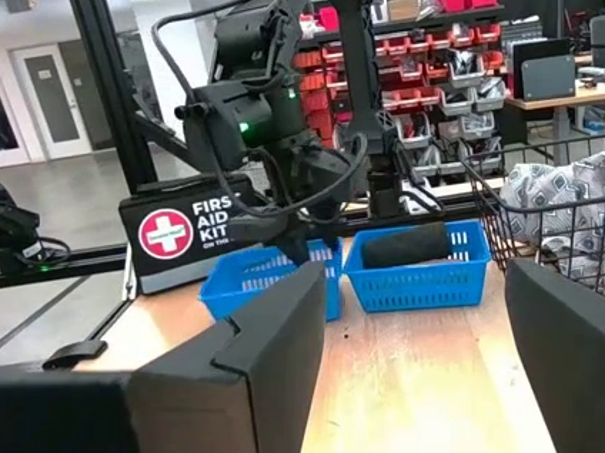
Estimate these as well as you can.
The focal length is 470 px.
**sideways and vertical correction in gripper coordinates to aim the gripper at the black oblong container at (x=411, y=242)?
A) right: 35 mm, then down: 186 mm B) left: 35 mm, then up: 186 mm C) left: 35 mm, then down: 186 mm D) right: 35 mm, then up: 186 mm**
A)

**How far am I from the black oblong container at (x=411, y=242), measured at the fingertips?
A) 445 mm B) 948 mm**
A)

